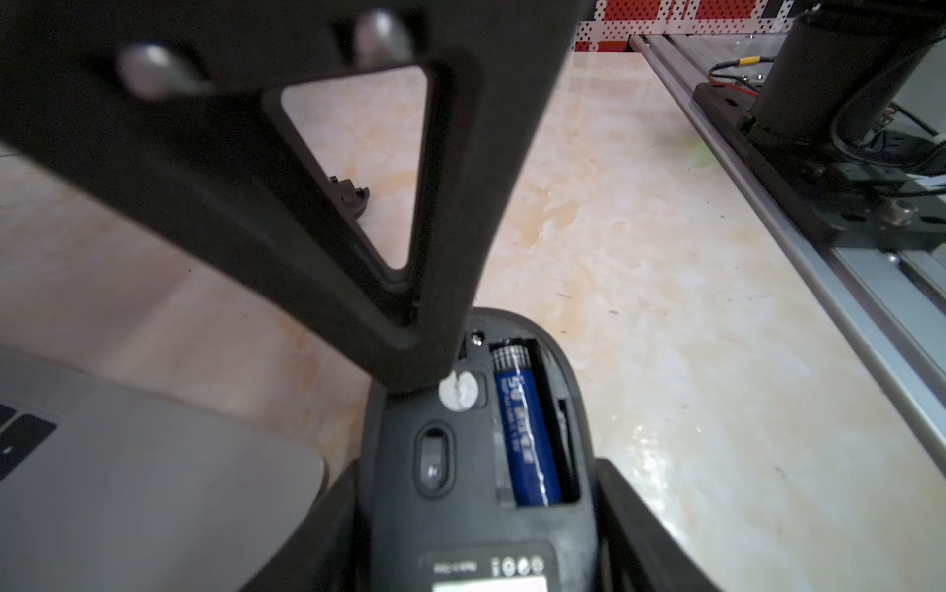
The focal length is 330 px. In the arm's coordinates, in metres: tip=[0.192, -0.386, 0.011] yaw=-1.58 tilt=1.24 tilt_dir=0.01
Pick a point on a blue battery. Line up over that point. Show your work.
Blue battery: pixel (522, 436)
Going straight down, the gripper lands at: (478, 480)
Error right in the picture ≈ 0.012 m
Error up in the picture ≈ 0.002 m
Picture right, in the arm's axes = (cos(yaw), sin(yaw)) = (cos(-1.58), sin(-1.58)) = (-0.009, -1.000)
Picture up, in the arm's axes = (-sin(yaw), cos(yaw)) = (1.000, -0.009)
Move = error right × picture right + error up × picture up = 0.012 × (-0.009, -1.000) + 0.002 × (1.000, -0.009) = (0.002, -0.012) m
New position = tip + move = (0.192, -0.386) + (0.002, -0.012) = (0.194, -0.398) m
Distance to move = √(0.002² + (-0.012)²) = 0.012 m
Lined up already (within 0.02 m)? 0.012 < 0.02, so yes
